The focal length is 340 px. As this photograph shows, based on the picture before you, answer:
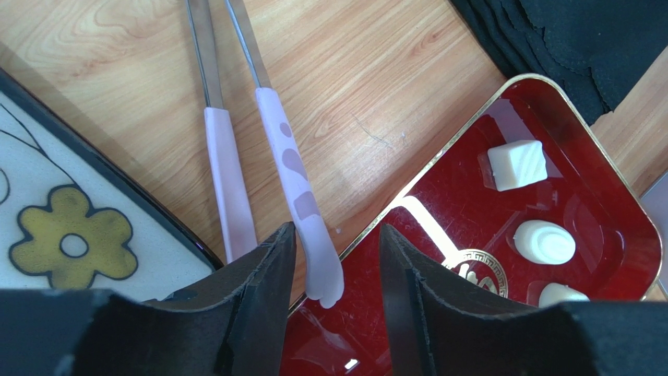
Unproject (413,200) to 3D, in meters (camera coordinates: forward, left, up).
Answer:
(0.194, -0.043, -0.005)

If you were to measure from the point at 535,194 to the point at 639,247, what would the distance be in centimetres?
8.3

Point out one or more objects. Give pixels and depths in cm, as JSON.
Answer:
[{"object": "flowered plate", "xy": [71, 235], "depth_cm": 14.3}]

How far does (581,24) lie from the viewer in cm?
21.3

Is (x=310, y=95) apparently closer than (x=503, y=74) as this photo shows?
Yes

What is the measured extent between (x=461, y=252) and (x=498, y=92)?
94mm

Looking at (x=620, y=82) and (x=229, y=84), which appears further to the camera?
(x=620, y=82)

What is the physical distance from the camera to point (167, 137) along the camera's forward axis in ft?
0.534

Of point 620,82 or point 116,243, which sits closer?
point 116,243

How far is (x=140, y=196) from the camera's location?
14.3 centimetres

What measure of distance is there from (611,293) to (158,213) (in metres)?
0.281

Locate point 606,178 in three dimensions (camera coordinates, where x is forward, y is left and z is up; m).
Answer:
(0.211, -0.169, 0.008)

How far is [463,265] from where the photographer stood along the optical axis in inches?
7.96

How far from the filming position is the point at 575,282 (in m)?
0.223

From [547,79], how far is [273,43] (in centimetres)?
15.5

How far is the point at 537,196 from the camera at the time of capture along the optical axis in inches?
8.42

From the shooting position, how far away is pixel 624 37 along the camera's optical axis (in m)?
0.219

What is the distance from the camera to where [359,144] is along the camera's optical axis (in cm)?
18.7
